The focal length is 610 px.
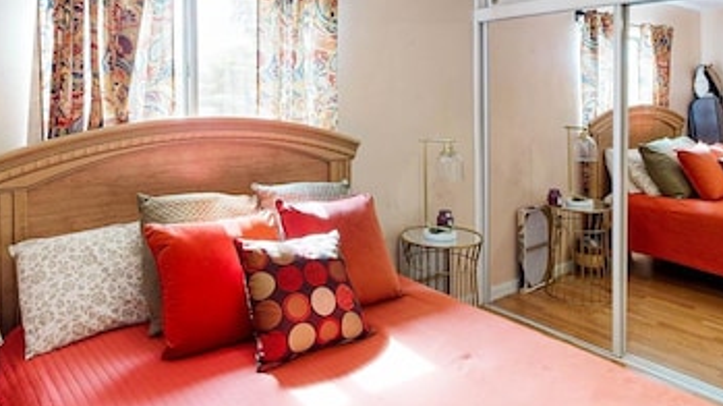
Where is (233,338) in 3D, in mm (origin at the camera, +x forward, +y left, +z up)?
(1978, 415, -441)

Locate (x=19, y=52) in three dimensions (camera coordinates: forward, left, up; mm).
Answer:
(2351, 1288, 564)

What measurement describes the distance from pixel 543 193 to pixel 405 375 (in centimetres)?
222

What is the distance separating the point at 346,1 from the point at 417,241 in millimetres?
1323

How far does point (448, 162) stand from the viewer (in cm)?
338

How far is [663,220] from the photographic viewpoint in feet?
10.2

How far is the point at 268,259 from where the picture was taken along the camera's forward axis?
77.0 inches

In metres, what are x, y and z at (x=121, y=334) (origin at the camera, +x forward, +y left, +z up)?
(2.09, 0.82, -0.45)

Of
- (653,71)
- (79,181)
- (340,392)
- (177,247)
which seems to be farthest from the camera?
(653,71)

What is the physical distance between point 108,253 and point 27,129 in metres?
0.65

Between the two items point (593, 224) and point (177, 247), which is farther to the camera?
point (593, 224)

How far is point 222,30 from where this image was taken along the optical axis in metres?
2.93

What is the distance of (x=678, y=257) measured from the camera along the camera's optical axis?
3.10 meters

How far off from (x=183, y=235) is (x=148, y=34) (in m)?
0.98

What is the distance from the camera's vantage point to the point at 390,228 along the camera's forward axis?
11.6ft

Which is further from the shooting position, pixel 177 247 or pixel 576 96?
pixel 576 96

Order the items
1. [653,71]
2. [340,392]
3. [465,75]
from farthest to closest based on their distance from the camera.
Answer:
[465,75]
[653,71]
[340,392]

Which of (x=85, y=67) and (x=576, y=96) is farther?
(x=576, y=96)

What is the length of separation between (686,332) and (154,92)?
283 centimetres

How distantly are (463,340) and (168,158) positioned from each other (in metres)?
1.44

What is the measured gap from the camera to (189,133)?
2.63 meters

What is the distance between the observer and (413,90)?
3.59 meters

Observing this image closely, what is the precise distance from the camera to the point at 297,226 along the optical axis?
2.29m
